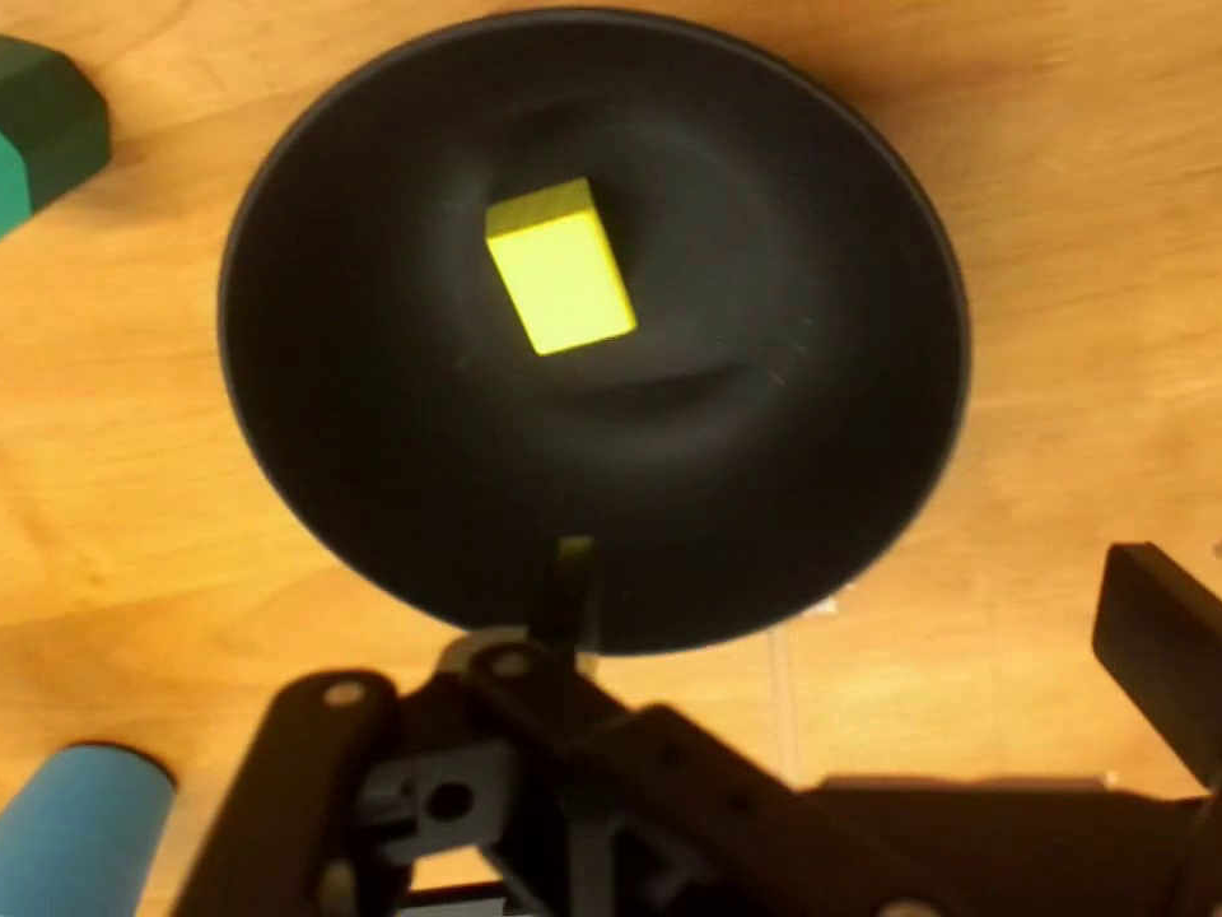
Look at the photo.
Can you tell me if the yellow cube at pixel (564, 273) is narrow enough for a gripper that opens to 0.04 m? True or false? true
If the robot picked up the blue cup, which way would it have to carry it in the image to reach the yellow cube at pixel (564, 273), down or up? up
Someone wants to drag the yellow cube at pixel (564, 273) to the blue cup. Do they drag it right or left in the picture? left
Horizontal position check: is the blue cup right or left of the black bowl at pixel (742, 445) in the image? left
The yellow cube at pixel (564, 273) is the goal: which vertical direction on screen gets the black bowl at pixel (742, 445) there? up
